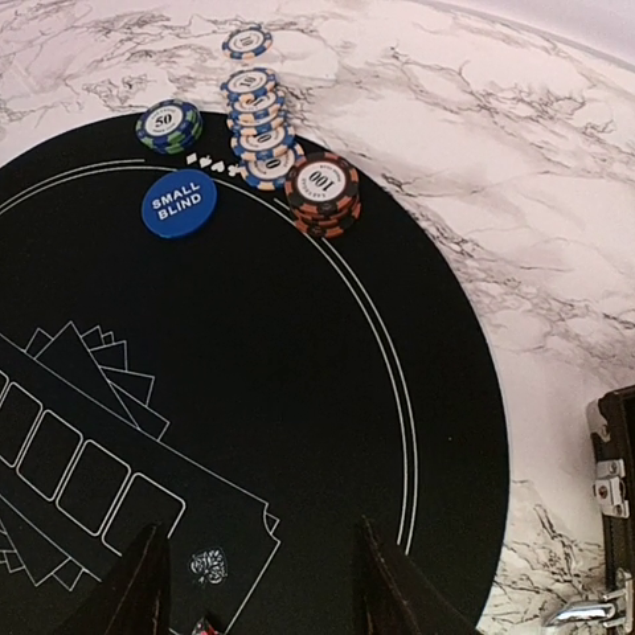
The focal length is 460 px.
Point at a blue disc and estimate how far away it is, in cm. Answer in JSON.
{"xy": [180, 201], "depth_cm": 26.8}
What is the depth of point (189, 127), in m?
0.275
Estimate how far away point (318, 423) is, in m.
0.214
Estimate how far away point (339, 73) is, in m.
0.286
